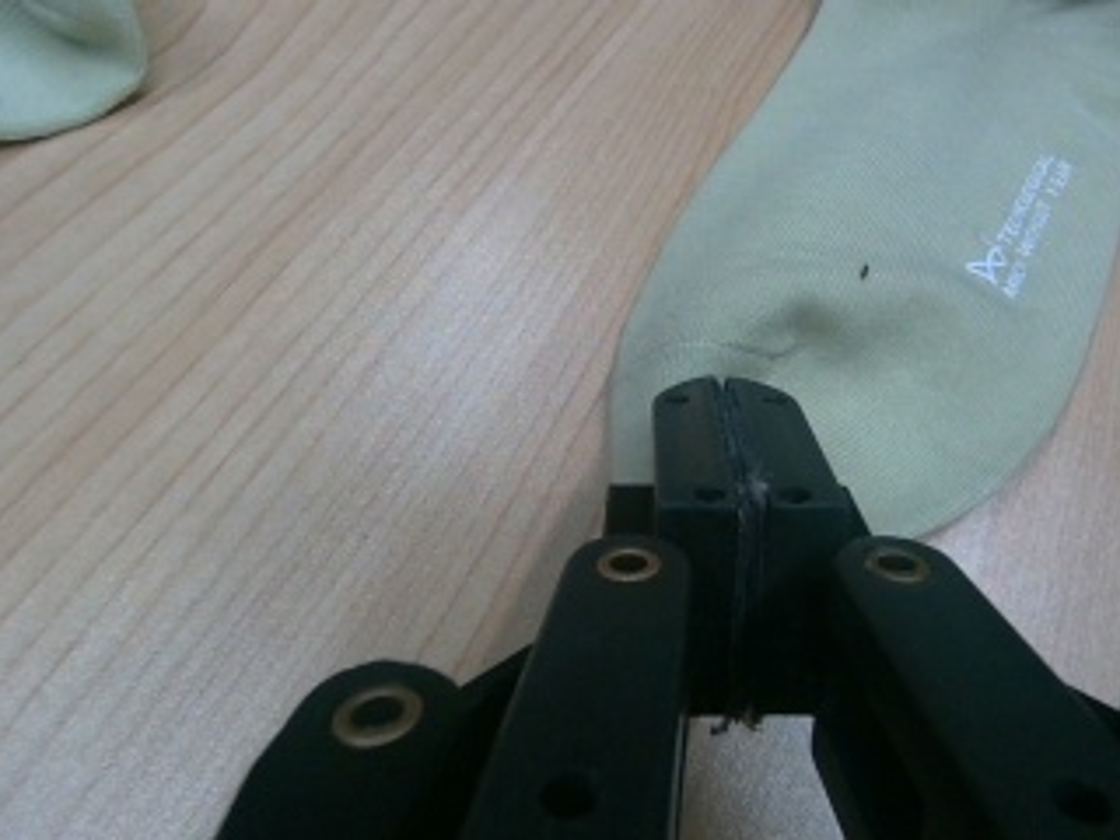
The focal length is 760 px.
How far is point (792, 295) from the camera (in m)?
0.12
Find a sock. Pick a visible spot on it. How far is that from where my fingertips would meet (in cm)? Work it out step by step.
Where the fingertips would meet: at (712, 471), depth: about 11.4 cm
Sock: at (880, 271), depth: about 12.2 cm
Forward = object depth - fingertip depth = 12.2 - 11.4 = 0.8 cm
Right of the fingertips: about 2.8 cm
Down from the fingertips: about -3.1 cm
Total distance = sqrt(forward^2 + right^2 + down^2) = sqrt(0.8^2 + 2.8^2 + (-3.1)^2) = 4.3 cm
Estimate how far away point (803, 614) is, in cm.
7.6
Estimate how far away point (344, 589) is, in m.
0.10
